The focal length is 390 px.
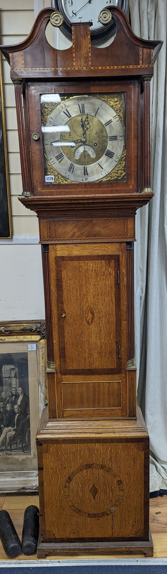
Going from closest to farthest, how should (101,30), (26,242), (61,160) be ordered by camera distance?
1. (61,160)
2. (101,30)
3. (26,242)

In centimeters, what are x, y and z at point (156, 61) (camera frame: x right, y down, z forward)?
(37, -113, 197)

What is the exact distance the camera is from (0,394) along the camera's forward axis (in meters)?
2.27

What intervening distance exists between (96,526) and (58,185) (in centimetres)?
150

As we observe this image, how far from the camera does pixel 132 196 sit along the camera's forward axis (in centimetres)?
153

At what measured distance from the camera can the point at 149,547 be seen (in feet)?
5.82

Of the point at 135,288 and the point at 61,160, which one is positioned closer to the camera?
the point at 61,160

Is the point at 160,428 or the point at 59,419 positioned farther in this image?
the point at 160,428

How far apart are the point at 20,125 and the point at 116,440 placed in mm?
1347

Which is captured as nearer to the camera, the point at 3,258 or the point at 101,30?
the point at 101,30

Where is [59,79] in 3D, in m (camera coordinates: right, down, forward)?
(-0.09, -0.79, 1.50)

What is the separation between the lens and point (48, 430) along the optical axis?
1724 millimetres

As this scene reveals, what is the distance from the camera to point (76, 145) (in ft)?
5.05

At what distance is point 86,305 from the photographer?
1.67 meters

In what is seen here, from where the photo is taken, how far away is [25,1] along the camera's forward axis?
1975mm

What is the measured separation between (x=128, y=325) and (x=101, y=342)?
0.14 m

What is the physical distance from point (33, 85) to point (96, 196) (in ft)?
1.60

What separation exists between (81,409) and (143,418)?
11.5 inches

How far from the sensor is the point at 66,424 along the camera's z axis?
1.75 m

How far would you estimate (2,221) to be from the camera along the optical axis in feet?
7.00

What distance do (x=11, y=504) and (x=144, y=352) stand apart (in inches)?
44.1

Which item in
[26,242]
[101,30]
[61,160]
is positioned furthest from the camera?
[26,242]

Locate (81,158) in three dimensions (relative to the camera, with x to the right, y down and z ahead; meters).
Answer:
(-0.01, -0.50, 1.54)
